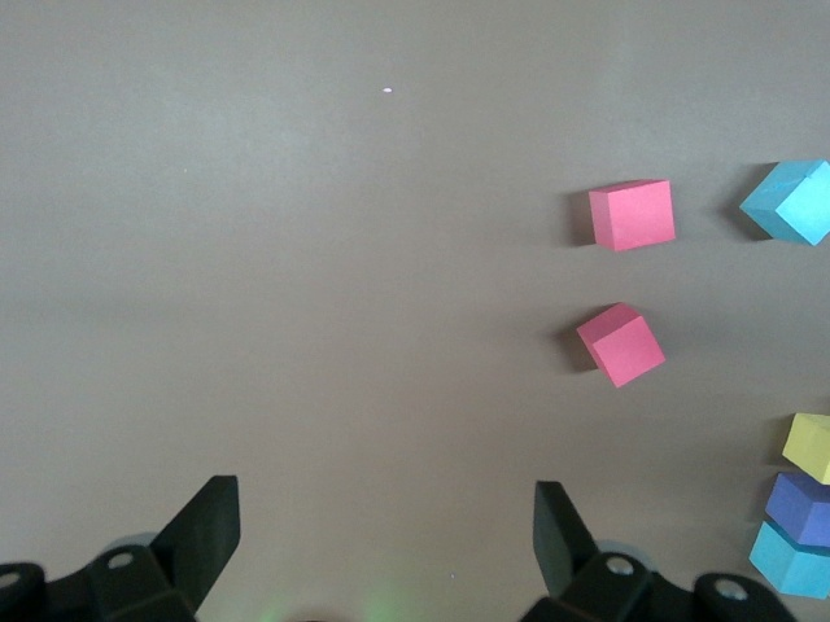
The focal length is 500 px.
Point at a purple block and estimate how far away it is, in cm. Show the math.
Pixel: (799, 499)
Opposite edges: (798, 473), (798, 543)
Span in pixels = 543 - 473 = 70 px
Physical span ≈ 8.2 cm
Depth = focal length * physical span / span in pixels = 500 * 8.2 / 70 = 58.6 cm
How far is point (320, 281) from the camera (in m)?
0.57
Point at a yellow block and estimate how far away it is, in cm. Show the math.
Pixel: (808, 441)
Opposite edges: (806, 414), (806, 472)
Span in pixels = 472 - 414 = 58 px
Physical span ≈ 6.8 cm
Depth = focal length * physical span / span in pixels = 500 * 6.8 / 58 = 58.6 cm
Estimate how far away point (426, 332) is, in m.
0.59
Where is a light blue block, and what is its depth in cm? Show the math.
Pixel: (787, 204)
Opposite edges: (785, 162), (785, 239)
Span in pixels = 239 - 162 = 77 px
Physical span ≈ 8.0 cm
Depth = focal length * physical span / span in pixels = 500 * 8.0 / 77 = 51.9 cm
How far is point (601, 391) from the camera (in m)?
0.60
